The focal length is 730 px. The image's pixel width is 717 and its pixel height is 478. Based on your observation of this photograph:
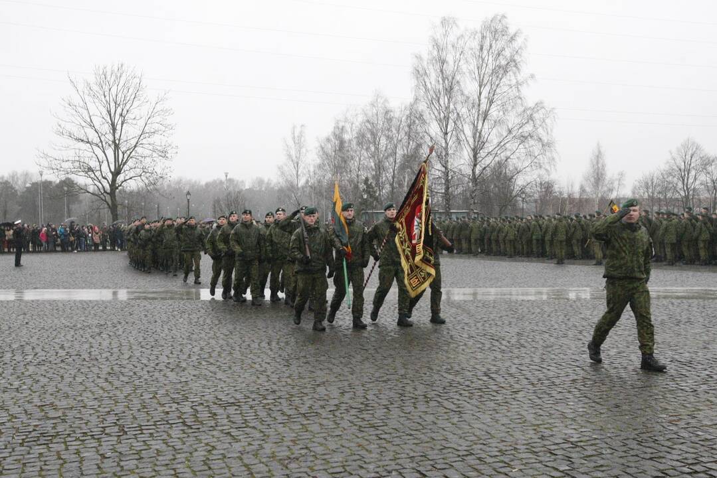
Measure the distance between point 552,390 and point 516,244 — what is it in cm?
2846

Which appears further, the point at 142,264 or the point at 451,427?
the point at 142,264

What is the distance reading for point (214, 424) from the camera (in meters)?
6.15

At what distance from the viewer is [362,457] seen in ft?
17.4

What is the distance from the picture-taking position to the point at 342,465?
513 cm

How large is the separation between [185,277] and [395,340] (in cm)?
1188

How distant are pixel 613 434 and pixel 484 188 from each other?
48.9 m

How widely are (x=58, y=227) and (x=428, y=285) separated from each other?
42.8 meters

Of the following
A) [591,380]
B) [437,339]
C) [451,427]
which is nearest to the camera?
[451,427]

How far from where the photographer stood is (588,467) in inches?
198

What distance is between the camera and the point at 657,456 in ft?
17.2

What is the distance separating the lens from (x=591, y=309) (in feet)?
43.9

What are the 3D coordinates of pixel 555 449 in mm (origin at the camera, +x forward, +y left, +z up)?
(5453, -1469, -1566)

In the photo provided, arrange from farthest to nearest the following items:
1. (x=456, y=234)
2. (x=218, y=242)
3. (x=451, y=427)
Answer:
(x=456, y=234)
(x=218, y=242)
(x=451, y=427)

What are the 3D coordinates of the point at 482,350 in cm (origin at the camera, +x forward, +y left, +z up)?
(943, -160, -143)

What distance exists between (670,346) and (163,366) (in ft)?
21.1

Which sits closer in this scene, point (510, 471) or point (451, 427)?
point (510, 471)

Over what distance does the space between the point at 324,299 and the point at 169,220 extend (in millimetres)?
14813

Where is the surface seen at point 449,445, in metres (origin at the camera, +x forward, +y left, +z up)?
(5.55, -0.69, -1.57)

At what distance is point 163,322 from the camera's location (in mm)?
12281

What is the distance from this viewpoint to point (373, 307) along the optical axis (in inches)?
482

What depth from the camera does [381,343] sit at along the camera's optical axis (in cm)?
1012

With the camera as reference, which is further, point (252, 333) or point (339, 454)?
point (252, 333)
